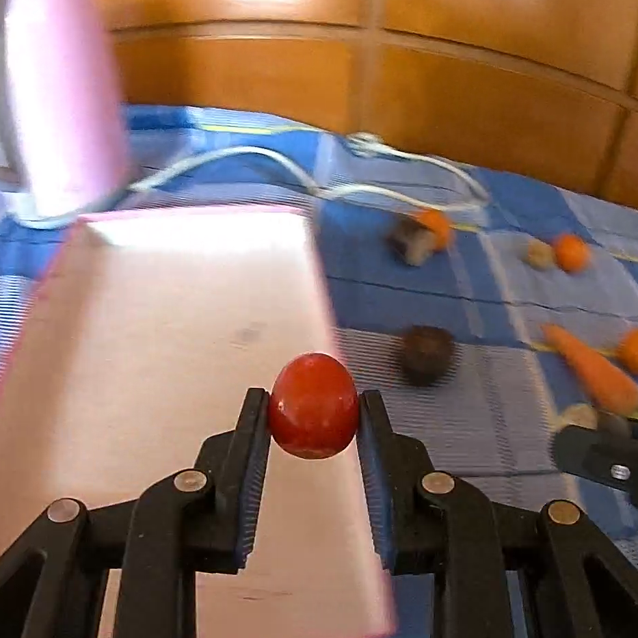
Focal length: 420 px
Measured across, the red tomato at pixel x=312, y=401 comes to 2.4 centimetres.
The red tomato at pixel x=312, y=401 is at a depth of 10.8 centimetres.
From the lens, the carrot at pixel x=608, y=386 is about 22.6 centimetres away.
